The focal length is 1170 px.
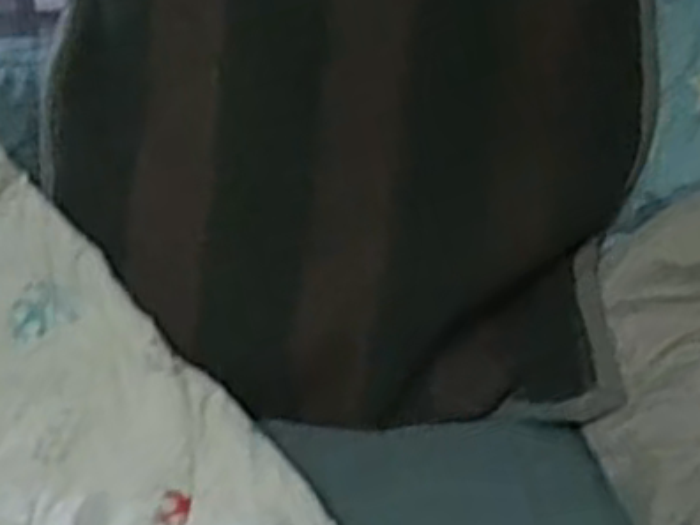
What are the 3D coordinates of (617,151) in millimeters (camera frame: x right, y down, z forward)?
(195, -81, 849)

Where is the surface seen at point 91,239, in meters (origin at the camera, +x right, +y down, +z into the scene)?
(-0.174, -0.016, 0.787)

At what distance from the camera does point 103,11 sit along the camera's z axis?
0.806 meters

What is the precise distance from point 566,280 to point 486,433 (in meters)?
0.126

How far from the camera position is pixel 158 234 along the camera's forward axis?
78.5 cm

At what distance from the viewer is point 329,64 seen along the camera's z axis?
782mm

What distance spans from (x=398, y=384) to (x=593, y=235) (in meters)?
0.181

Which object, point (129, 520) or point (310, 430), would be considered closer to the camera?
point (129, 520)

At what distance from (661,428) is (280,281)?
0.877ft

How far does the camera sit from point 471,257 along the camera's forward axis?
81.6 cm

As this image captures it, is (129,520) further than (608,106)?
No

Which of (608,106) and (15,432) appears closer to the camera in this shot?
(15,432)

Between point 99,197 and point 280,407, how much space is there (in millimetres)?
188

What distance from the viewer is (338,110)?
78.8 centimetres

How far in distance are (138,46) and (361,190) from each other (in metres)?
0.182

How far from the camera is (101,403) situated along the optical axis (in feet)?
2.465

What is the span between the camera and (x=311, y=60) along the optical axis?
780mm

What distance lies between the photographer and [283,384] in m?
0.797

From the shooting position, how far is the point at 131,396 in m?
0.747

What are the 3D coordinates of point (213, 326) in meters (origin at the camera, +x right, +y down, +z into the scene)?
(-0.092, 0.043, 0.788)

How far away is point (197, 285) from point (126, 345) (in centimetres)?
6.3
